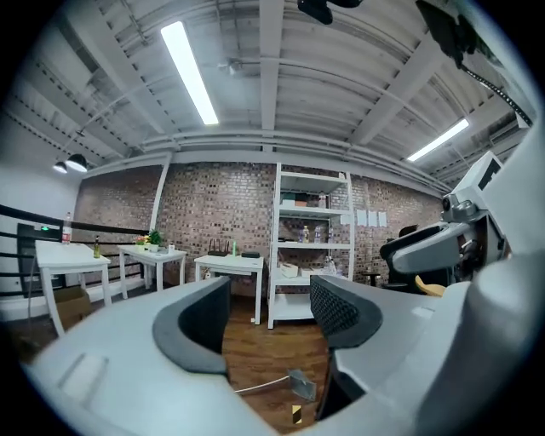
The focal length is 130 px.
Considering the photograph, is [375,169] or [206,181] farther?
[375,169]

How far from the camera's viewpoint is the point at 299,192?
2092 mm

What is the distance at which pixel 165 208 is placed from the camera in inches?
76.95

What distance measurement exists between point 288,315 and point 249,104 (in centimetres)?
287.2

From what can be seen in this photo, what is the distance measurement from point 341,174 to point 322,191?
34.9cm

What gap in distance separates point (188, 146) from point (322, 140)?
2465 mm

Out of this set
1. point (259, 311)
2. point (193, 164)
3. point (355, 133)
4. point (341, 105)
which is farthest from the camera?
point (193, 164)

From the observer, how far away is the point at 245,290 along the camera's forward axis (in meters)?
1.82

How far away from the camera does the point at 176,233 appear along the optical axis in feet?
6.24

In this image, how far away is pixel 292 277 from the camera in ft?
4.54

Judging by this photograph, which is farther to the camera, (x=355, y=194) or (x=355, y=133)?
(x=355, y=194)

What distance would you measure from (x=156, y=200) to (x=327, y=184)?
2.82 metres

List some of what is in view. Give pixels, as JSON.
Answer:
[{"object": "dustpan", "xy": [302, 384]}]

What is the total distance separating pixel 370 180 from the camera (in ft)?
7.58

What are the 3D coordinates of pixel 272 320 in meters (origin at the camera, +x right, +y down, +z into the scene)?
(-0.011, 1.177, 1.191)

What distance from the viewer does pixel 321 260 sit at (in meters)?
1.96

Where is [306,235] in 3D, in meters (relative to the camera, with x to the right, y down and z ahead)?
(0.384, 0.242, 1.459)

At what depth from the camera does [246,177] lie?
2.14 meters
